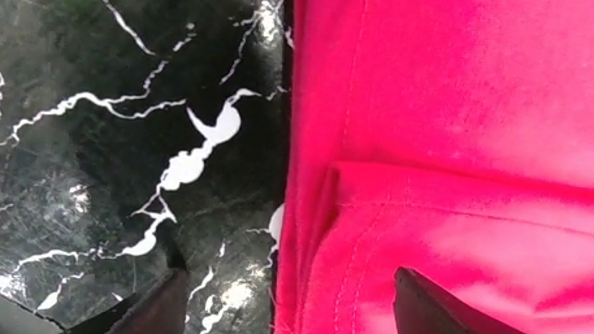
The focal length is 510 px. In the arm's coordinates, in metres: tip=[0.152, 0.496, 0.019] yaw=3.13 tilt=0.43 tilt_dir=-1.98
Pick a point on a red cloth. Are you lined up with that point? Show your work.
Red cloth: pixel (499, 77)
Going straight down, the gripper lands at: (284, 274)
Gap right in the image ~ 0.058 m
Gap up in the image ~ 0.056 m
Image right, in the arm's axes = (cos(yaw), sin(yaw)) = (cos(3.13), sin(3.13)) = (-1.000, 0.012)
Image up, in the arm's axes = (-sin(yaw), cos(yaw)) = (-0.012, -1.000)
Move = gap right * image right + gap up * image up = 0.058 * (-1.000, 0.012) + 0.056 * (-0.012, -1.000) = (-0.059, -0.055) m
New position = tip + move = (0.152, 0.496) + (-0.059, -0.055) = (0.093, 0.441) m
Length of the move = sqrt((-0.059)**2 + (-0.055)**2) = 0.081 m
Lined up (within 0.02 m)? 0.081 >= 0.02, so no
